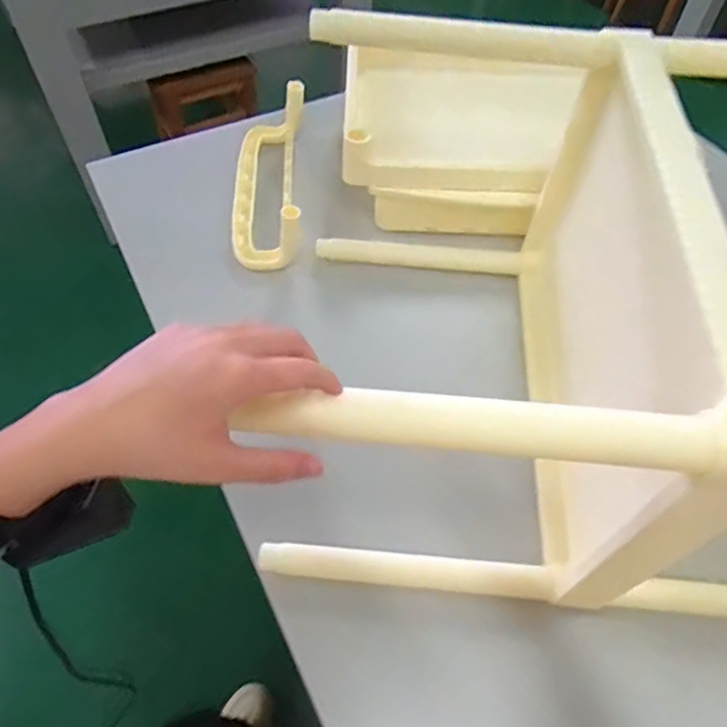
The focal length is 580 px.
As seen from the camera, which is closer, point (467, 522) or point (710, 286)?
point (710, 286)

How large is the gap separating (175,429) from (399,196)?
64.3 cm

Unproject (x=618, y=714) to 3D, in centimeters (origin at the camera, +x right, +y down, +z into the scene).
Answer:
(23.4, 32.2, 52.9)

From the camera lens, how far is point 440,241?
873 mm

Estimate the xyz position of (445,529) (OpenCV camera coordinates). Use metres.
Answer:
(0.090, 0.183, 0.635)

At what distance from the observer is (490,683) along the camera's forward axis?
56.1cm

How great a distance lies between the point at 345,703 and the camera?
552 millimetres

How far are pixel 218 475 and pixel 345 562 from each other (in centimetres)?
34.8

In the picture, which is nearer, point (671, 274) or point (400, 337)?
point (671, 274)

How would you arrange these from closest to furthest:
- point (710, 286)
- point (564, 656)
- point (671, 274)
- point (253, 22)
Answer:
point (710, 286), point (671, 274), point (564, 656), point (253, 22)

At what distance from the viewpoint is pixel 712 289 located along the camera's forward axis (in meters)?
0.361

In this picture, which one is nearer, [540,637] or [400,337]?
[540,637]

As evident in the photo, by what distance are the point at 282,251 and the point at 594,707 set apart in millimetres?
652

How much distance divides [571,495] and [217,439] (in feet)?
1.525

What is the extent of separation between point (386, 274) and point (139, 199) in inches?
18.50

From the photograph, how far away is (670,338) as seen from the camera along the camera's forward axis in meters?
0.405

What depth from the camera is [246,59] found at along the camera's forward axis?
182.6 centimetres

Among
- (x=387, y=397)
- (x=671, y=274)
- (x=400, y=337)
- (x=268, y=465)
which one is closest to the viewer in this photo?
(x=268, y=465)

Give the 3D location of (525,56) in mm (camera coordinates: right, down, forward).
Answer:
(159, -302, 565)

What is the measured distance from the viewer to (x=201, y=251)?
1.091 metres

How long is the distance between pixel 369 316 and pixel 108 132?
4.730 feet

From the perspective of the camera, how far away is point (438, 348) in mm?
854

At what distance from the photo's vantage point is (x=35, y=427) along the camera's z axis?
26.1 cm
